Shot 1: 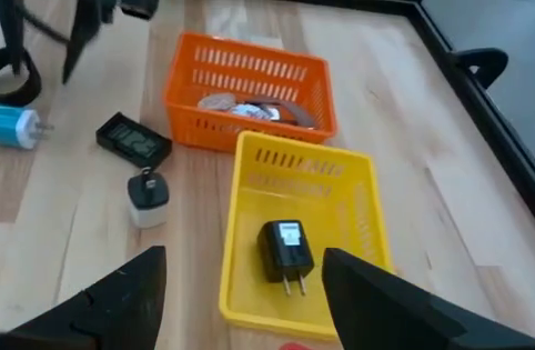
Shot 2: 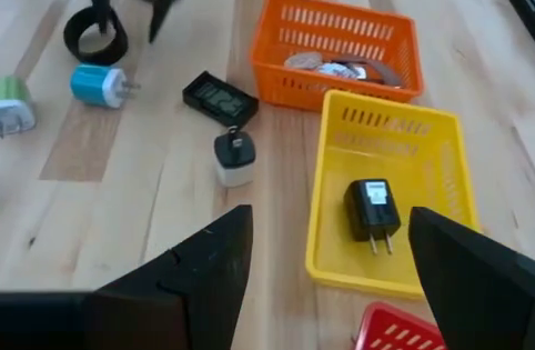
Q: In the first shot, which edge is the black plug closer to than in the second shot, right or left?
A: Left
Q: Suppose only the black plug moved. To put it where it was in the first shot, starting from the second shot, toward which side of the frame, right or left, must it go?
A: Left
